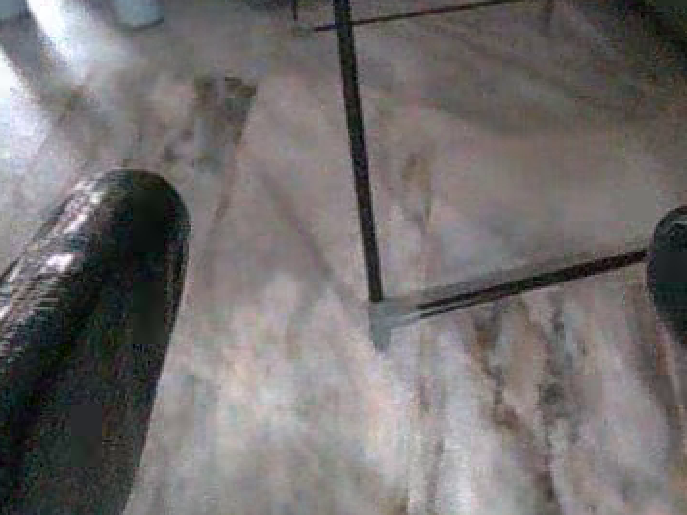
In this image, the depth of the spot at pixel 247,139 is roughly 1151 mm.
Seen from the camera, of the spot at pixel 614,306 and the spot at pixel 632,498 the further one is the spot at pixel 614,306.
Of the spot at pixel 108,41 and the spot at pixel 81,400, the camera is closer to the spot at pixel 81,400.
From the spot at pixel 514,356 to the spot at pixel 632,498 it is 193 mm.
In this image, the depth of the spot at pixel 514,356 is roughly 908 mm.
